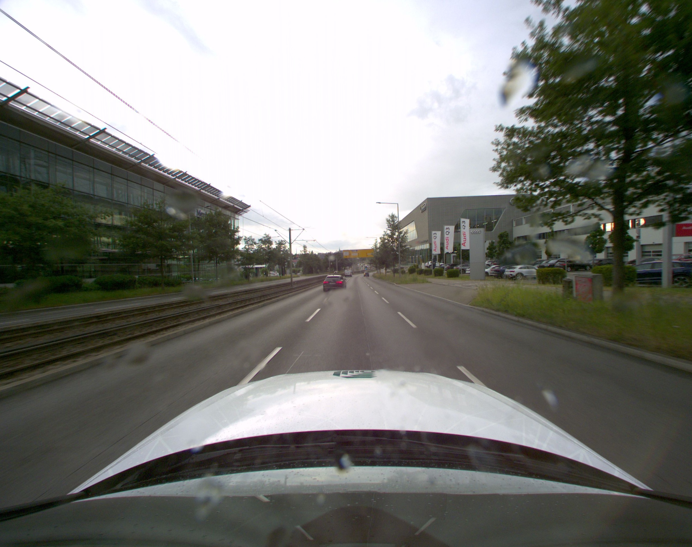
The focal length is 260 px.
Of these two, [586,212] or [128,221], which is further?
[128,221]

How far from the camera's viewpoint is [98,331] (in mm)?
7804

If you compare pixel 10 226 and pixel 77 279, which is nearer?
pixel 10 226

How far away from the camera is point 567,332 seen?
610cm

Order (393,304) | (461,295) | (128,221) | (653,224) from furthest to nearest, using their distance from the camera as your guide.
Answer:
(128,221), (461,295), (393,304), (653,224)

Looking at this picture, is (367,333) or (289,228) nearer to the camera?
(367,333)

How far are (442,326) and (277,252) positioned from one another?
63.3 meters

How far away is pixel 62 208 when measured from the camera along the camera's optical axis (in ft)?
63.0

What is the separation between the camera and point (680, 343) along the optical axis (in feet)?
14.6

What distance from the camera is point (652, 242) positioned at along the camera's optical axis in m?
39.4

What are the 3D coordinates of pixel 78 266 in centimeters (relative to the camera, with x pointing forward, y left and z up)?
(2094, 2207, 47)

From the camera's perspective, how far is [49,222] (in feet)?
57.8

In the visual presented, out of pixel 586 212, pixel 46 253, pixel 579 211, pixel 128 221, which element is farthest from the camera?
pixel 128 221

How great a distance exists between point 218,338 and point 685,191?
456 inches

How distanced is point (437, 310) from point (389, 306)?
217 cm

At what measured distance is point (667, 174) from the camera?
5.23 meters

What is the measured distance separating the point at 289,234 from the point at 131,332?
26220 mm

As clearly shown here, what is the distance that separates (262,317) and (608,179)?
10.1 m

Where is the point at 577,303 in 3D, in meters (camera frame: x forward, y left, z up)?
(7.54, -6.62, -0.91)

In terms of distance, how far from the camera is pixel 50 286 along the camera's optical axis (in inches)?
955

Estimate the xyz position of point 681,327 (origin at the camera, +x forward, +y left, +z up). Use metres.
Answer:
(4.88, -6.24, -1.03)

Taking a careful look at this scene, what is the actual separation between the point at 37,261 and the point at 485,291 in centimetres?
2844

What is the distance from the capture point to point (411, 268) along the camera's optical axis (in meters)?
61.6
